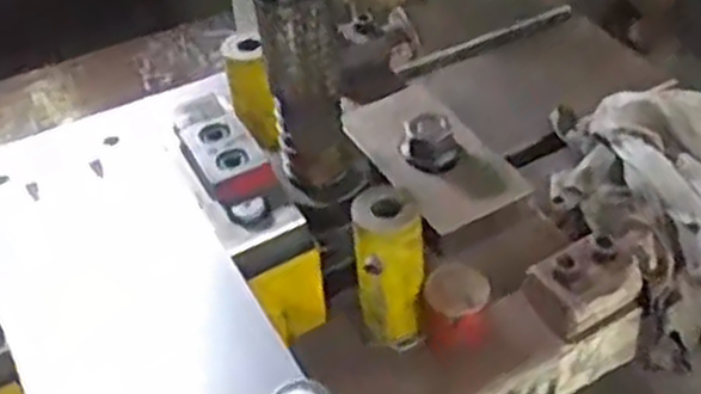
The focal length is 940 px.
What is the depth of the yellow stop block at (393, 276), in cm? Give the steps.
Opposite edges: (383, 184), (398, 348)
Actual size ≈ 9.8 cm
Size in the image = √((398 − 383)² + (348 − 184)²) = 165 px
Distance = focal length × actual size ÷ size in the image = 940 × 9.8 ÷ 165 = 55.8 cm
